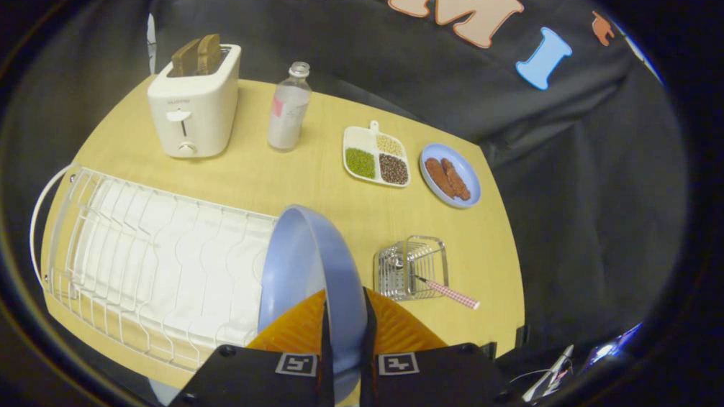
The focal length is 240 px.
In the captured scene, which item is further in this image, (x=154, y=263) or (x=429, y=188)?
(x=429, y=188)

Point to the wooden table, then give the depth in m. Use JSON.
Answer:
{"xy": [315, 183], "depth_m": 0.429}

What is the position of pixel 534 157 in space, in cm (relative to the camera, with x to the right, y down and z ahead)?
(77.3, -23.1, 82.7)

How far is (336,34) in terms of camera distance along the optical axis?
1.601 feet

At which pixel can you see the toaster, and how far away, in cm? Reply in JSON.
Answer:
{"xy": [194, 104], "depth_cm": 24.2}

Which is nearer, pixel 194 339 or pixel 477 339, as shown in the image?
pixel 194 339

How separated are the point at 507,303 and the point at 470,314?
0.17 metres

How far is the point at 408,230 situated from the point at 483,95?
23.51 inches

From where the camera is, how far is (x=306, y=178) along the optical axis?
1.401ft

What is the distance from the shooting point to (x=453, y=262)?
18.72 inches

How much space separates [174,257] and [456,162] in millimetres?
701

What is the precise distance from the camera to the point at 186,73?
0.772 feet

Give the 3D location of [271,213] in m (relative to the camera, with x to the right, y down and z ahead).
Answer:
(-0.149, 0.020, 0.371)

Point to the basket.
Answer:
[409, 266]

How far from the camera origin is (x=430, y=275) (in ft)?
1.43

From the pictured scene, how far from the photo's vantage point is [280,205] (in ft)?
1.26

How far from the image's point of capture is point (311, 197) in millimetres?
412

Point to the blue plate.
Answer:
[301, 262]

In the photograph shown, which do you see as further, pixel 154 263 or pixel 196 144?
pixel 196 144

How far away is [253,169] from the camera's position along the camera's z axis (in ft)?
1.29

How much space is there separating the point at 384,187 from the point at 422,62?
0.47m
